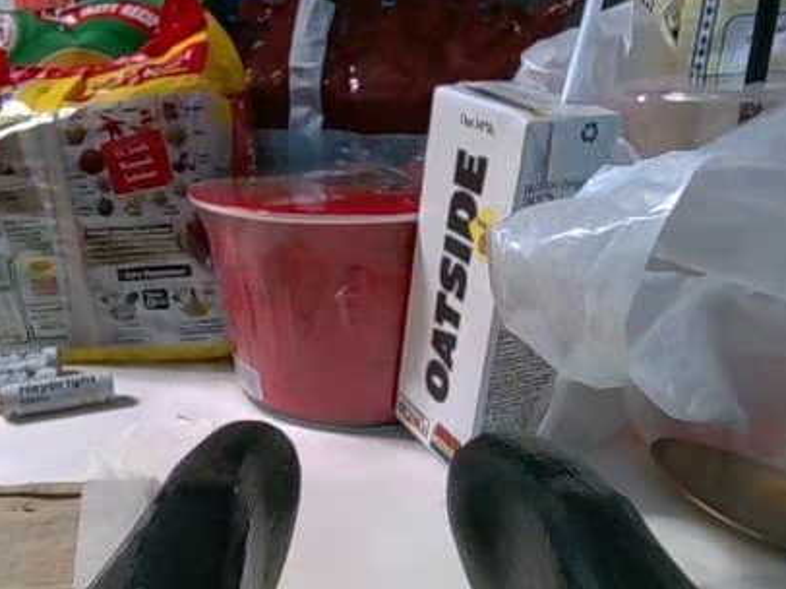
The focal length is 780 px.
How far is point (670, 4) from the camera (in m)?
0.297
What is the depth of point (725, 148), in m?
0.177
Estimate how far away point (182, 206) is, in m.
0.348
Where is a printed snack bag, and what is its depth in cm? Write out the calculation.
Position in the image: (60, 169)
Endpoints: (66, 68), (147, 359)
Apparent size = √((147 - 66)² + (359 - 68)²) = 302 px
Real size ≈ 14.5 cm
Distance = focal length · real size / apparent size = 780 · 14.5 / 302 = 37.5 cm
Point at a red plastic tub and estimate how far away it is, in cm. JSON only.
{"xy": [310, 250], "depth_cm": 27.6}
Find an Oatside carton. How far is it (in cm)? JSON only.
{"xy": [508, 150], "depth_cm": 21.5}
